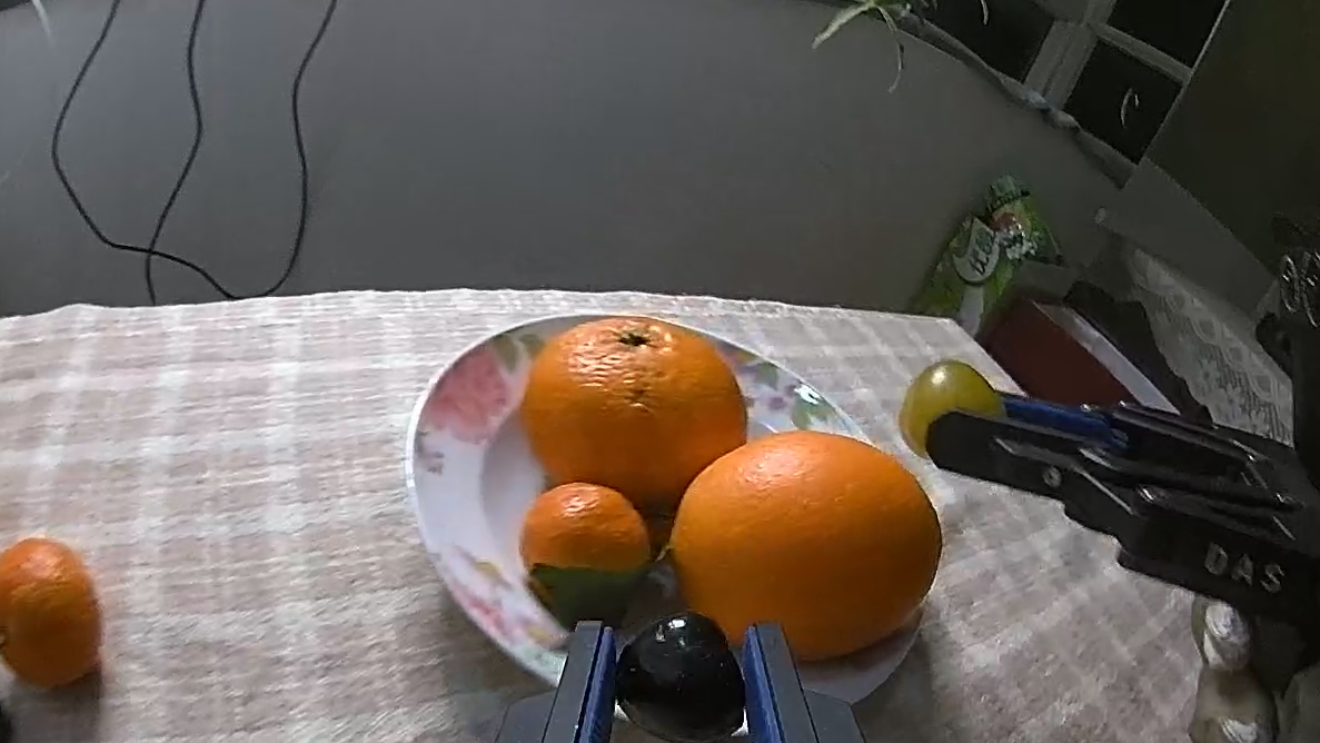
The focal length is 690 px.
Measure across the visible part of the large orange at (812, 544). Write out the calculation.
True size ≈ 7.3 cm
Edge pixels: (679, 512), (934, 574)
Size in the image = √((934 - 679)² + (574 - 512)²) = 262 px
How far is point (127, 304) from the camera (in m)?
0.434
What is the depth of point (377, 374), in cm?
25.7
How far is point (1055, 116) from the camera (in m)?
0.768
